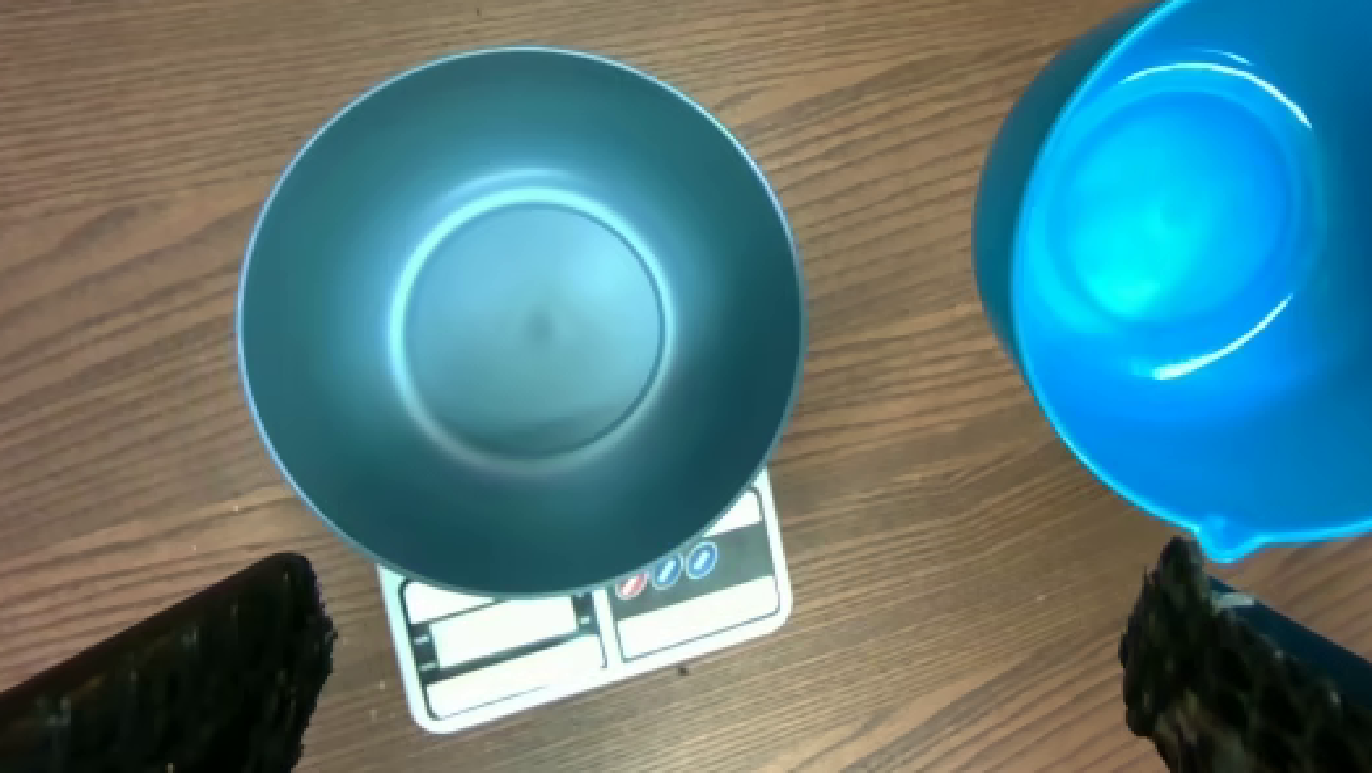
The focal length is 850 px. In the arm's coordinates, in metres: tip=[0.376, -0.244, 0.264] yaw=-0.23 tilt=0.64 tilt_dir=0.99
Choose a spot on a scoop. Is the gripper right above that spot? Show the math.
Scoop: pixel (1292, 234)
Going straight down, the gripper lands at: (586, 478)
Gap right in the image ≈ 0.115 m
Gap up in the image ≈ 0.057 m
Image right, in the arm's axes = (cos(yaw), sin(yaw)) = (cos(-0.23), sin(-0.23)) = (0.974, -0.228)
Image up, in the arm's axes = (-sin(yaw), cos(yaw)) = (0.228, 0.974)
Move = gap right * image right + gap up * image up = 0.115 * (0.974, -0.228) + 0.057 * (0.228, 0.974) = (0.125, 0.029) m
Goal = tip + move = (0.376, -0.244) + (0.125, 0.029) = (0.501, -0.215) m
Distance to move = sqrt(0.125^2 + 0.029^2) = 0.128 m
Lined up (within 0.02 m)? 0.128 >= 0.02, so no
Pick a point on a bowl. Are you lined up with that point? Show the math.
Bowl: pixel (524, 315)
Going straight down, the gripper lands at: (586, 478)
Gap right in the image ≈ -0.024 m
Gap up in the image ≈ 0.059 m
Image right, in the arm's axes = (cos(yaw), sin(yaw)) = (cos(-0.23), sin(-0.23)) = (0.974, -0.228)
Image up, in the arm's axes = (-sin(yaw), cos(yaw)) = (0.228, 0.974)
Move = gap right * image right + gap up * image up = -0.024 * (0.974, -0.228) + 0.059 * (0.228, 0.974) = (-0.010, 0.063) m
Goal = tip + move = (0.376, -0.244) + (-0.010, 0.063) = (0.366, -0.181) m
Distance to move = sqrt((-0.010)^2 + 0.063^2) = 0.064 m
Lined up (within 0.02 m)? 0.064 >= 0.02, so no
